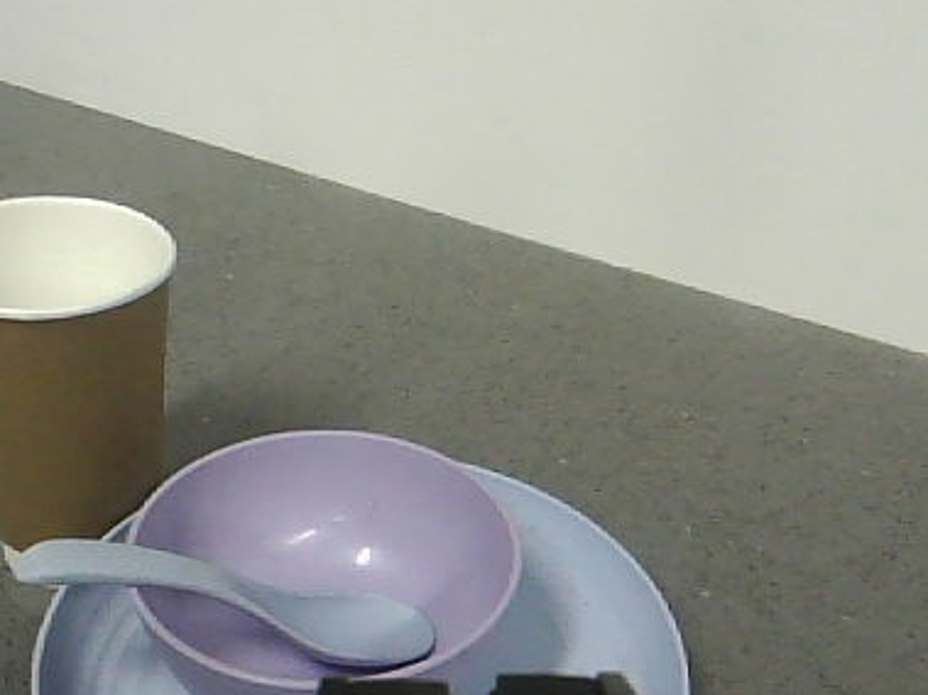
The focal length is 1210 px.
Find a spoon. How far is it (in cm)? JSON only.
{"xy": [363, 630], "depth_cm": 44.7}
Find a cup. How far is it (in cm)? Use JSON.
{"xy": [42, 287], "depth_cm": 46.8}
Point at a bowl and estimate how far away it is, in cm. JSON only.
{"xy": [314, 507], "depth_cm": 47.2}
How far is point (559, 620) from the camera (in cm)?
46.6
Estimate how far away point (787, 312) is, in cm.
72.0
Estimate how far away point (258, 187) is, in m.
0.804
